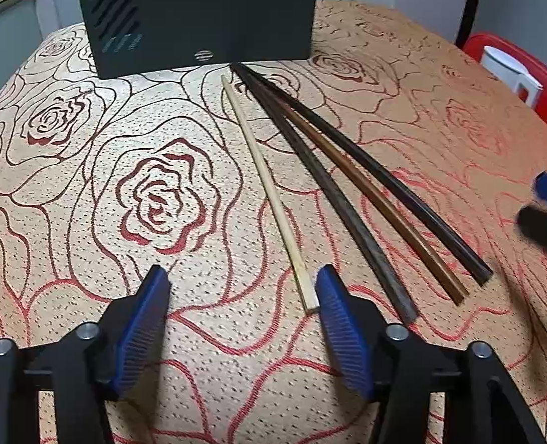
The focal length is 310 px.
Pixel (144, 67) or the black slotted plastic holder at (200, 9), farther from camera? pixel (144, 67)
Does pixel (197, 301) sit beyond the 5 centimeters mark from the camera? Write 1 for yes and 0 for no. 1
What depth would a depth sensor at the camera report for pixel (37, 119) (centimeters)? 19.1 centimeters
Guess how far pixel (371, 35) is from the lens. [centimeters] 34.3 centimeters
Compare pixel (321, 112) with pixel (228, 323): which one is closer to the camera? pixel (228, 323)
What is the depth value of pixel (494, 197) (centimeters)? 17.5 centimeters
